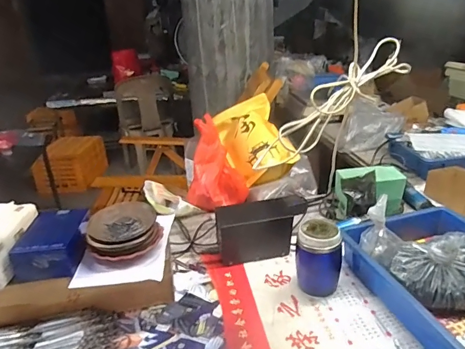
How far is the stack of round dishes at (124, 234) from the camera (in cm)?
71.6
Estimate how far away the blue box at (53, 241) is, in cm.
69.9
